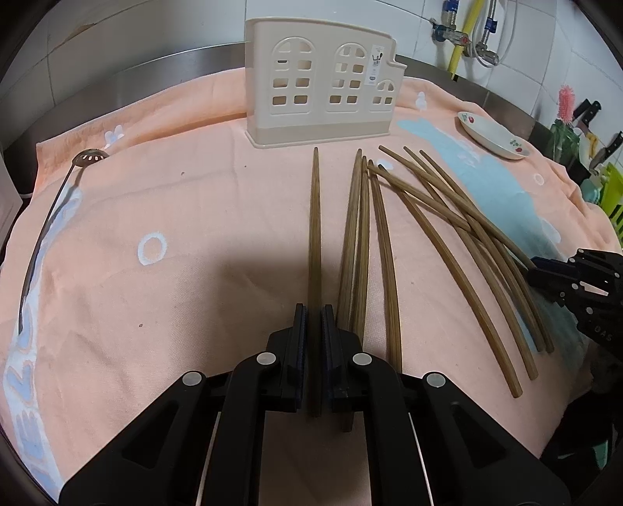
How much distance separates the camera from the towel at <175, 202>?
Approx. 6.7 inches
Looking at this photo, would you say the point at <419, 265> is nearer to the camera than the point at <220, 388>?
No
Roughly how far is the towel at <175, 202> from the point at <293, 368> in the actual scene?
Approx. 6.4 inches
